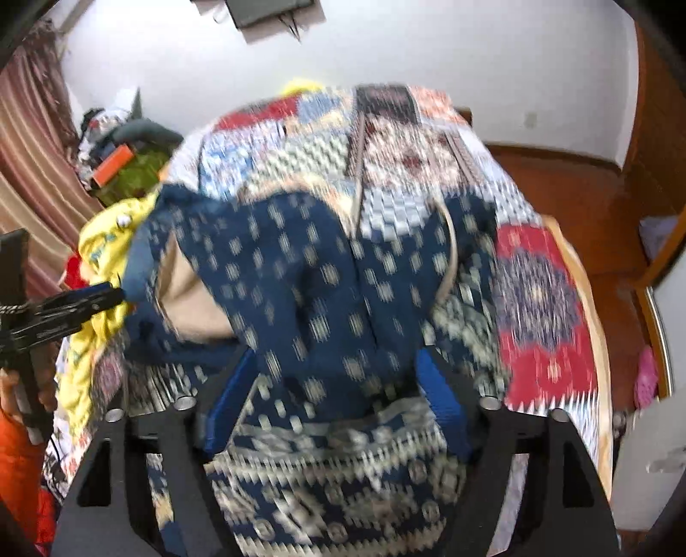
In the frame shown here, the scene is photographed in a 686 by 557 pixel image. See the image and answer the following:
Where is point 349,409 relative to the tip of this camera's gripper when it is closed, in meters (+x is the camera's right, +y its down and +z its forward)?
(0.010, 0.057, 0.051)

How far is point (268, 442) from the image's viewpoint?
0.175m

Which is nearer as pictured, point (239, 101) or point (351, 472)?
point (351, 472)

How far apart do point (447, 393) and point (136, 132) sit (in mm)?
1762

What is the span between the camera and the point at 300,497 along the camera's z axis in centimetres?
13.9

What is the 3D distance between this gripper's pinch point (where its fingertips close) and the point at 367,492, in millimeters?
111

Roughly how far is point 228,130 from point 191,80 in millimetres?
1035

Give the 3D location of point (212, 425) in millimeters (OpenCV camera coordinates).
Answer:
(-37, 42, 64)

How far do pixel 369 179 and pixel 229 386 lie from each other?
393mm

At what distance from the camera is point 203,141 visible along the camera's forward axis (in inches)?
21.38

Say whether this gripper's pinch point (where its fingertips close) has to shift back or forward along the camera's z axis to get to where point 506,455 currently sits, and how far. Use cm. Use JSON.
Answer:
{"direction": "back", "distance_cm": 8.3}

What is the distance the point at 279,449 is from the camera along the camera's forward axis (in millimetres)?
169

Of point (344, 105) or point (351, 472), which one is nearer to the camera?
point (351, 472)

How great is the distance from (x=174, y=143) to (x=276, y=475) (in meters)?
1.844

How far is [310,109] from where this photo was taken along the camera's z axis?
1.702ft

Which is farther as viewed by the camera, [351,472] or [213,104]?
[213,104]

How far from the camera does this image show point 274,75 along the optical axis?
101.5 centimetres

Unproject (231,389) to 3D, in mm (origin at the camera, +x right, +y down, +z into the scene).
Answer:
(-36, 37, 82)

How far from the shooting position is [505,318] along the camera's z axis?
0.199m

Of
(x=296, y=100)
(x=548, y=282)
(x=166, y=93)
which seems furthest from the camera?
(x=166, y=93)

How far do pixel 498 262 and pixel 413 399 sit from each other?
166mm

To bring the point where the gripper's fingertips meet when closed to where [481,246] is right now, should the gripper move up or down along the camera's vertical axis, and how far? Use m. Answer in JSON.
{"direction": "up", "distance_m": 0.070}

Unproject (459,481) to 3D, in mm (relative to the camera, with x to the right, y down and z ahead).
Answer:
(85, 137, 128)

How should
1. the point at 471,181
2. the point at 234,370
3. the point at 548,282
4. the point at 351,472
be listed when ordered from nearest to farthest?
the point at 234,370, the point at 351,472, the point at 548,282, the point at 471,181

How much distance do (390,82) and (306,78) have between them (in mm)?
420

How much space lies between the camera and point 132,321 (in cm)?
30.7

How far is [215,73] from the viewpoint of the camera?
3.204 ft
